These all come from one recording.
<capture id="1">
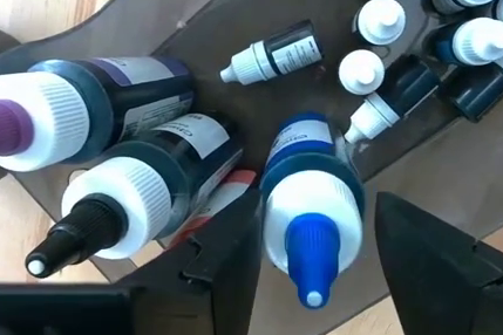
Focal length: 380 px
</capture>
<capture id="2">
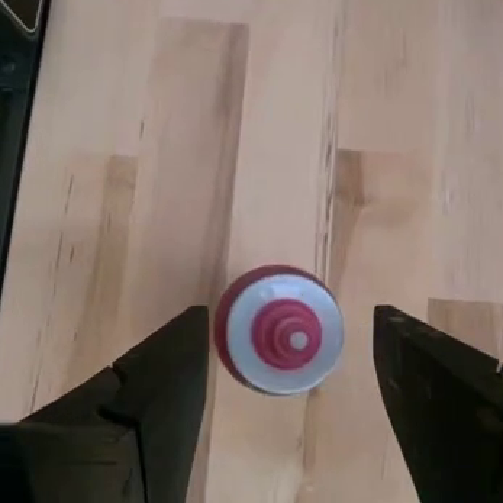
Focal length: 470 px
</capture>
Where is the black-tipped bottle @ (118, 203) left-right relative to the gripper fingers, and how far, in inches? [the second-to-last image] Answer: 2.3 inches left
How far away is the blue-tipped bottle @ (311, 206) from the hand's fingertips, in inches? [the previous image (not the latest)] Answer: 0.6 inches
